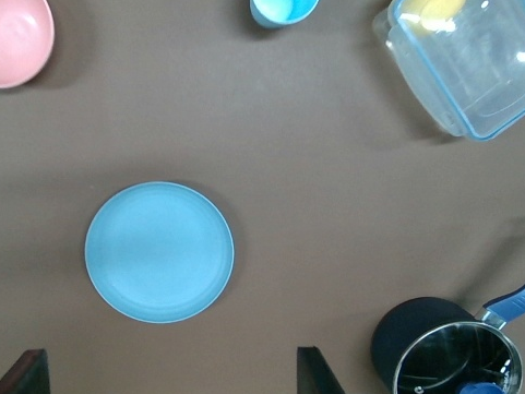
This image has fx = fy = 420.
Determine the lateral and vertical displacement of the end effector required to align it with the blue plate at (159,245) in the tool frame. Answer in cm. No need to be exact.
4 left; 5 down
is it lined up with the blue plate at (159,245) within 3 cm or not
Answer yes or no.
No
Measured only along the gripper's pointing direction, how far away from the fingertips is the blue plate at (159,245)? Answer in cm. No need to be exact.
42
